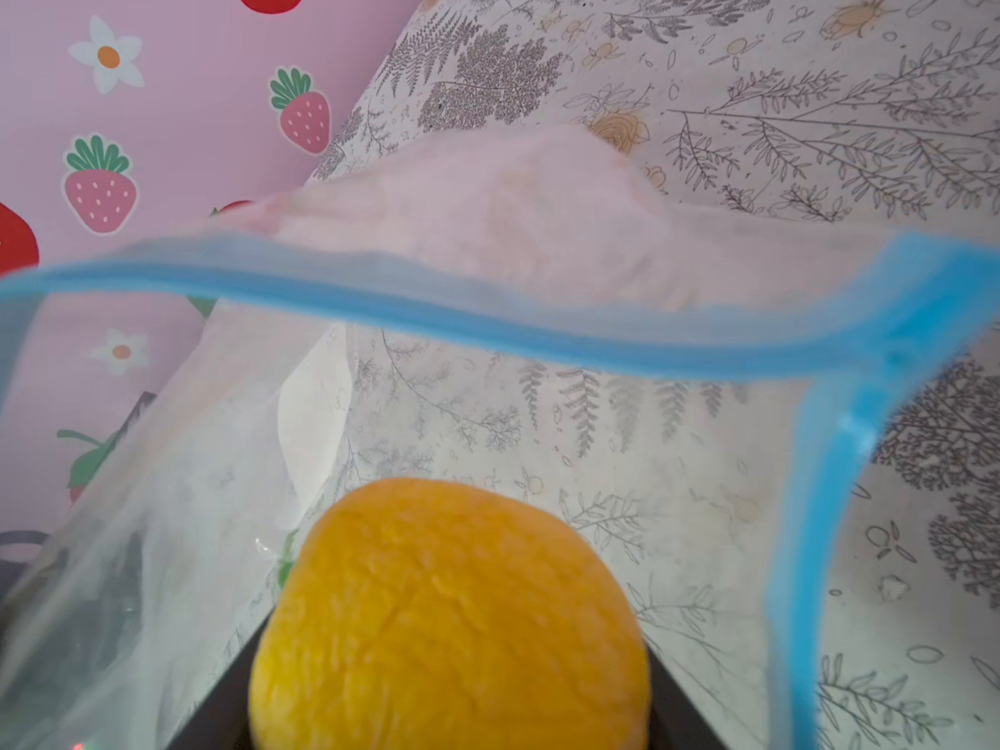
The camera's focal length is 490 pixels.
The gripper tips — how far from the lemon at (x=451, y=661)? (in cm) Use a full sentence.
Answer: The separation between the fingertips and the lemon at (x=451, y=661) measures 3.5 centimetres.
